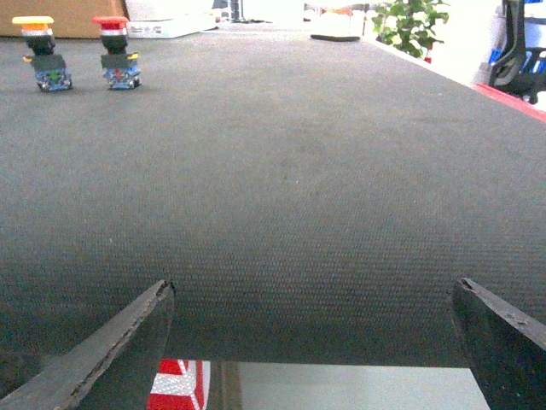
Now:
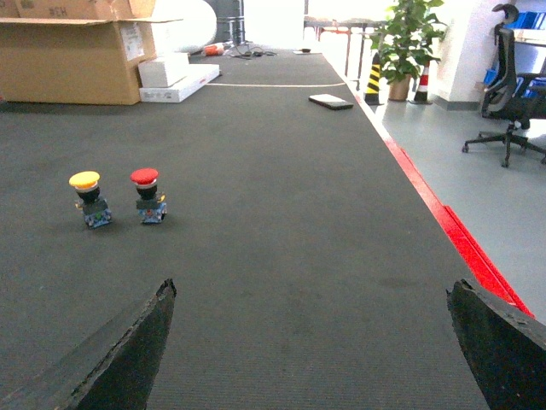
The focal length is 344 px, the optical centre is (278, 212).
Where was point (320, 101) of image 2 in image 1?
[323, 36]
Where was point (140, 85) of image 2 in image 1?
[126, 17]
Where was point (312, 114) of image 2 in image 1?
[315, 43]
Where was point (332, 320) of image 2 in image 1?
[351, 141]
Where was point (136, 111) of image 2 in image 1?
hidden
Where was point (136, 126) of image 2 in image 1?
hidden
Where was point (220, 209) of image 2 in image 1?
[207, 83]
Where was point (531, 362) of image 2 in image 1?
on the gripper
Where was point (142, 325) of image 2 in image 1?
on the gripper
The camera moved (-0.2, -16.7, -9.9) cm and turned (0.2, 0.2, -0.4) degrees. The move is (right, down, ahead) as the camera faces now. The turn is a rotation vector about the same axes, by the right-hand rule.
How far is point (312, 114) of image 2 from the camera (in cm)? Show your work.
Match in image 1: (315, 43)
Lens distortion: small
Without the rotation = (315, 43) rotated by (-0.2, -0.2, 0.4) degrees = (315, 45)
Disparity in y = 45 − 114 = -69 px
Pixels from centre = 45 − 212 = -167 px
Depth = (focal length × move down − pixels from centre × move ahead) ÷ disparity = (344 × (-16.7) − (-167) × (-9.9)) ÷ (-69) = (-5744.8 − 1653.3) ÷ (-69) = -7398.1 ÷ (-69) = 107.2 cm
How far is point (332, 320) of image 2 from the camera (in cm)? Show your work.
Match in image 1: (351, 141)
Lens distortion: small
Without the rotation = (351, 141) rotated by (-0.2, -0.2, 0.4) degrees = (350, 143)
Disparity in y = 143 − 320 = -177 px
Pixels from centre = 143 − 212 = -69 px
Depth = (focal length × move down − pixels from centre × move ahead) ÷ disparity = (344 × (-16.7) − (-69) × (-9.9)) ÷ (-177) = (-5744.8 − 683.1) ÷ (-177) = -6427.9 ÷ (-177) = 36.3 cm
